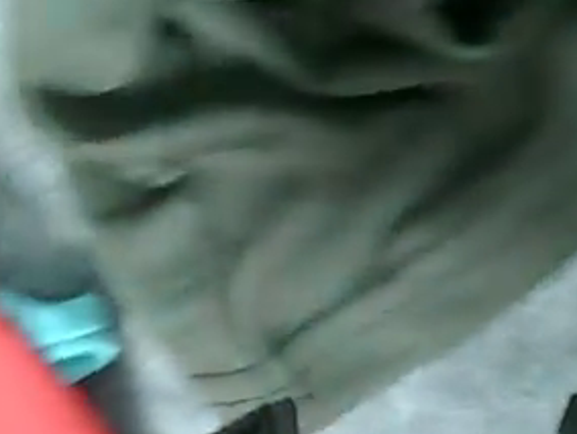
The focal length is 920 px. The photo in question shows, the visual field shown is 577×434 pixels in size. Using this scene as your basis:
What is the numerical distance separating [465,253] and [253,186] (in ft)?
0.13

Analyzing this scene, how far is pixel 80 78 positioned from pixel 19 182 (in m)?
0.03

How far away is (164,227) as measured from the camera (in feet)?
0.60

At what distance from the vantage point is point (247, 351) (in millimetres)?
184

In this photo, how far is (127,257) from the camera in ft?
0.61

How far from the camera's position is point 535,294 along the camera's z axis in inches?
7.07

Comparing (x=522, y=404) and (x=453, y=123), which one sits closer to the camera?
(x=453, y=123)

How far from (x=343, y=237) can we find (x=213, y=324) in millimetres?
35

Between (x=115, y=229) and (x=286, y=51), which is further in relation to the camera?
(x=115, y=229)

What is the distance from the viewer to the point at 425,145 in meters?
0.16

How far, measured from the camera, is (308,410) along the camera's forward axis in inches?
7.35

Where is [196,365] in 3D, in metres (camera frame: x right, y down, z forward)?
(-0.019, 0.030, 0.187)

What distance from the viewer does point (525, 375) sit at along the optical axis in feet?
0.60

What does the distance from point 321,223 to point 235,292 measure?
0.02 metres

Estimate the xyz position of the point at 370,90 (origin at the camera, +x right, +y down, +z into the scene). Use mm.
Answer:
(14, -22, 161)

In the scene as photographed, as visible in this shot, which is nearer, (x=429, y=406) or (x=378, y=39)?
(x=378, y=39)

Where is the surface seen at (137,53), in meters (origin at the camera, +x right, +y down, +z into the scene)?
(-0.026, -0.028, 0.163)

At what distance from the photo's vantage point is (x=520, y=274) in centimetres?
16.5

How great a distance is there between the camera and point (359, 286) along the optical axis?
0.565 ft

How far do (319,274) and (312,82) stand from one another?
36 millimetres

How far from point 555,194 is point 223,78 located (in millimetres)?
62
